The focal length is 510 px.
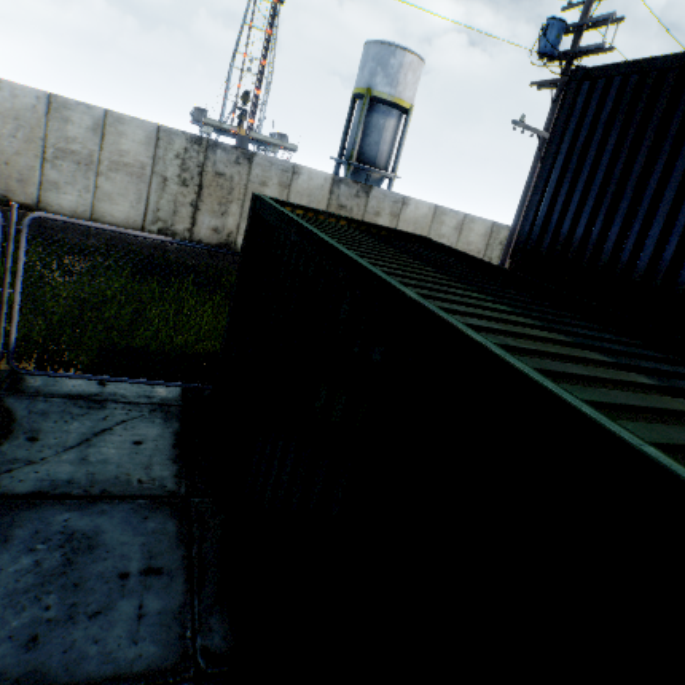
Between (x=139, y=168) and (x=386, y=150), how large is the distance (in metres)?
22.9

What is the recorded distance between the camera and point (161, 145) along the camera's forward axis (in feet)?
45.5

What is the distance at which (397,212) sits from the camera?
16404 mm

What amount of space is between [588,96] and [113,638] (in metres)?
8.28

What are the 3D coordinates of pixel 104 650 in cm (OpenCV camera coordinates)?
(-160, 208, 376)

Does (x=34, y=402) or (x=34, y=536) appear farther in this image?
(x=34, y=402)

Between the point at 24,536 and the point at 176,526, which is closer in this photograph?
the point at 24,536

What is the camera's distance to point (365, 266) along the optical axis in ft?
9.37

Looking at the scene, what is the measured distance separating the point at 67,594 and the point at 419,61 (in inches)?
1376

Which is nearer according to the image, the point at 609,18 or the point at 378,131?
the point at 609,18

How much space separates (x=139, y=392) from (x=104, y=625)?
3.80 metres

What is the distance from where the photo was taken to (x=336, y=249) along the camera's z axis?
3357mm

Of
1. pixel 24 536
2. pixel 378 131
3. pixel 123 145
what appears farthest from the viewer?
pixel 378 131

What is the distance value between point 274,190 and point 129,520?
465 inches

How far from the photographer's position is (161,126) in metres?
13.7

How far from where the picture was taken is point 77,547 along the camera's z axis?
4.57 metres

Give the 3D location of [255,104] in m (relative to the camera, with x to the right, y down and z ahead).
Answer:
(-12.45, -35.23, 74.76)

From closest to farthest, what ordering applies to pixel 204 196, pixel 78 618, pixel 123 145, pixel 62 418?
1. pixel 78 618
2. pixel 62 418
3. pixel 123 145
4. pixel 204 196

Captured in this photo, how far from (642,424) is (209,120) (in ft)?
257

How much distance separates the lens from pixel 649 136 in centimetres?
591

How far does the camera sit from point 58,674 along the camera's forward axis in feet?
11.7

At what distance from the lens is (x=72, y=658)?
3.67 metres

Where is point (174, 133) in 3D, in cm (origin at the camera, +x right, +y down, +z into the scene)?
(-441, -564, 1383)
